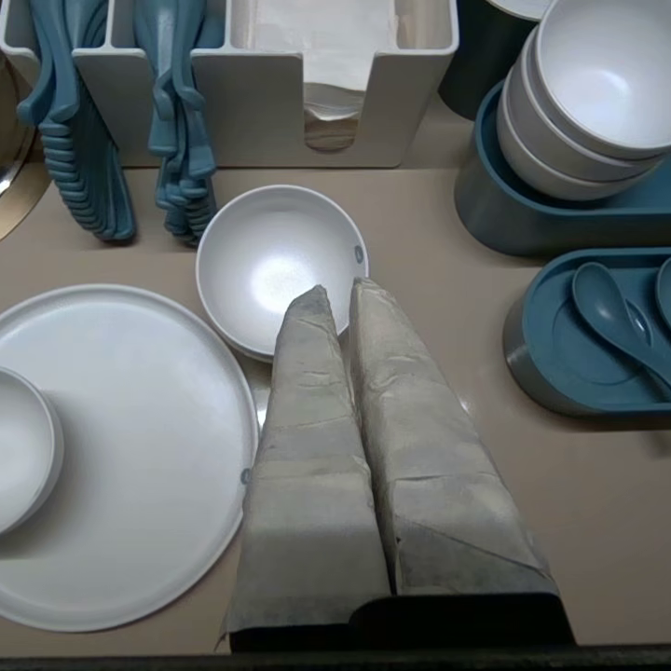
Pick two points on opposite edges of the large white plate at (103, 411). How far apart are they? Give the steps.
Real span ≈ 25.0 cm
Edges: (83, 630), (115, 286)
Span in pixels = √((115 − 83)² + (630 − 286)²) = 345 px
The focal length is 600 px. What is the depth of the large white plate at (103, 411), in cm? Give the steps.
Depth = focal length × real span / span in pixels = 600 × 25.0 / 345 = 43.5 cm
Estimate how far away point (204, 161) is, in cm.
39.7
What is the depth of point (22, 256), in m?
0.491
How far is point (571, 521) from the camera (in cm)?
44.4
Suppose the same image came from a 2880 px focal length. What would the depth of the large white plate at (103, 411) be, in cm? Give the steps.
Depth = focal length × real span / span in pixels = 2880 × 25.0 / 345 = 208.7 cm
